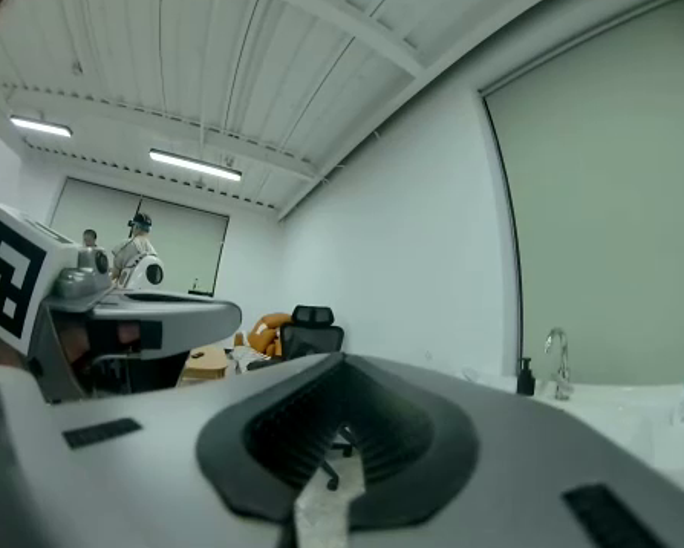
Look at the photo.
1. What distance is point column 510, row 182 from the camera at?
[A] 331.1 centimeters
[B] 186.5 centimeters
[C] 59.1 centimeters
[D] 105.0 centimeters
[D]
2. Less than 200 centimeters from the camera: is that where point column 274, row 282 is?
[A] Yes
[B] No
[B]
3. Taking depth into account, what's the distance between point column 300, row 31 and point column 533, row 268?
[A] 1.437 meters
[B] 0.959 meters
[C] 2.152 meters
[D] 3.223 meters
[C]
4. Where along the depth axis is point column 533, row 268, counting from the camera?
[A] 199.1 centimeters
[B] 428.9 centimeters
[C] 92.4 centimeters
[C]
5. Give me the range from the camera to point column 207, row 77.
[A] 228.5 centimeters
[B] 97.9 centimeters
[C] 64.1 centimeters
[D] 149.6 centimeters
[D]
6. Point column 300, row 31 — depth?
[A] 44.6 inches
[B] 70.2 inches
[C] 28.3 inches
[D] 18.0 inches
[A]
